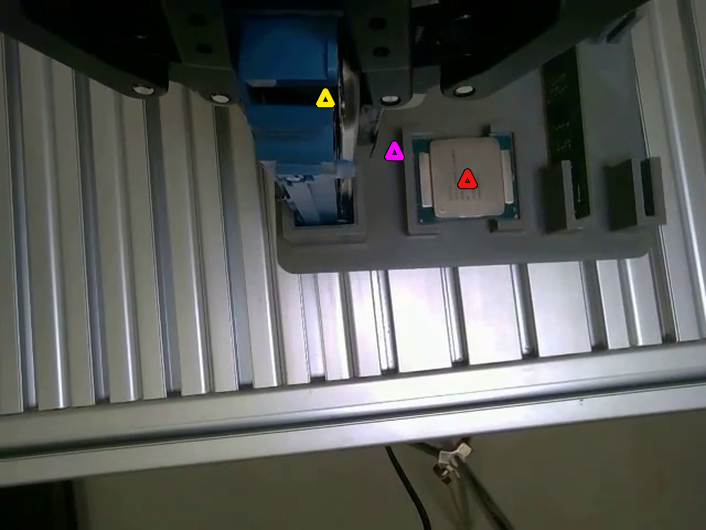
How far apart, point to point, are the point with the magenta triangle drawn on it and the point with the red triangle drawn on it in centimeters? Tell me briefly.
About 4.2 cm apart.
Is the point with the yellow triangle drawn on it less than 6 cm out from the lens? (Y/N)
N
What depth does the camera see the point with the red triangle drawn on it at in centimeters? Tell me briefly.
Around 23.3 cm.
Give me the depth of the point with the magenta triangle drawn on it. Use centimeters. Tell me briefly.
Estimated at 23.8 cm.
